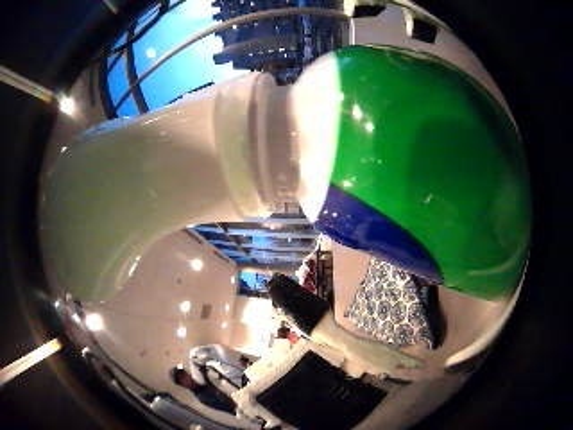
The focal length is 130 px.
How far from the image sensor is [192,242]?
13.214ft

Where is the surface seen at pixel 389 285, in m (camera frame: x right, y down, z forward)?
(0.195, 0.140, 0.195)

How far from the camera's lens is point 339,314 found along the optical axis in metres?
0.530

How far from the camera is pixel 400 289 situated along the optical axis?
166 millimetres

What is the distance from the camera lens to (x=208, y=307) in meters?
4.122

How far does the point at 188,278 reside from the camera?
359.3 centimetres

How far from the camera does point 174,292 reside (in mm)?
2891

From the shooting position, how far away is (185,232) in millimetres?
3785

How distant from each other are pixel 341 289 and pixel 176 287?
470.6 centimetres

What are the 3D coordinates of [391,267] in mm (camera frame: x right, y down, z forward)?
(199, 106, 204)

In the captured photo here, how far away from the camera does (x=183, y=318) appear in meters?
2.875

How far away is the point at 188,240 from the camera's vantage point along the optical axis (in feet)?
12.746

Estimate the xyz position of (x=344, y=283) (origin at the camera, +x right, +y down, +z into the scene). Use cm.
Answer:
(26.4, 32.4, 53.7)
